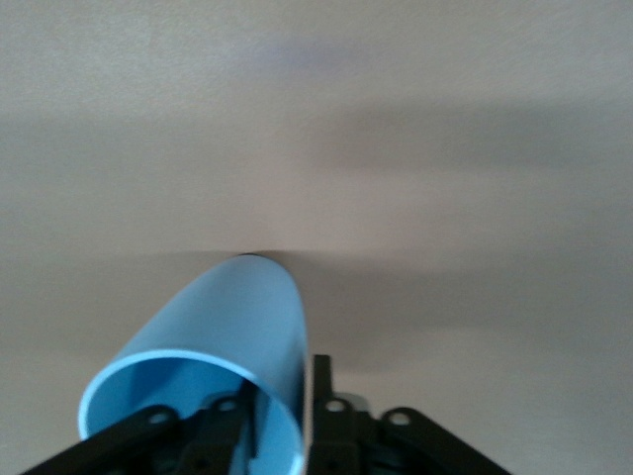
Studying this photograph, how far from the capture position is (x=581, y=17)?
0.551 feet

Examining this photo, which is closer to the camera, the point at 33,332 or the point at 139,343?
the point at 139,343

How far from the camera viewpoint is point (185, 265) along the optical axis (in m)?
0.22

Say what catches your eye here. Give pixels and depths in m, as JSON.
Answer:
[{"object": "cup", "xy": [223, 337], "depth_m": 0.126}]

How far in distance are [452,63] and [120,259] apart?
0.21 metres

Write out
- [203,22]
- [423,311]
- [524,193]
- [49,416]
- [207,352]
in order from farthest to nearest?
[49,416], [423,311], [524,193], [203,22], [207,352]

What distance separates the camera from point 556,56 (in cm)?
17.4

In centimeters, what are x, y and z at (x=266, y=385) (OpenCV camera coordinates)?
(-1.6, 4.5, 11.9)

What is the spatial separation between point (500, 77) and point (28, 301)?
294 millimetres

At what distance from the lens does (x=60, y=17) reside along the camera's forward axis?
176 mm

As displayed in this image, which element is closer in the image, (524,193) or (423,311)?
(524,193)

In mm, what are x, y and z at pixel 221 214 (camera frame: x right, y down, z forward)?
(-53, -14, 209)

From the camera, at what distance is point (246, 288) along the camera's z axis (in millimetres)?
168

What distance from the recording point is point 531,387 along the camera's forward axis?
0.24 meters

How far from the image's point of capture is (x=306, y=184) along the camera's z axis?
0.658 feet

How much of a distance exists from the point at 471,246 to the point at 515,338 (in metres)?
0.07

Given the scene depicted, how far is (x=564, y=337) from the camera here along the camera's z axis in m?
0.23

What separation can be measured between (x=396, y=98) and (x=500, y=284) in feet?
0.39
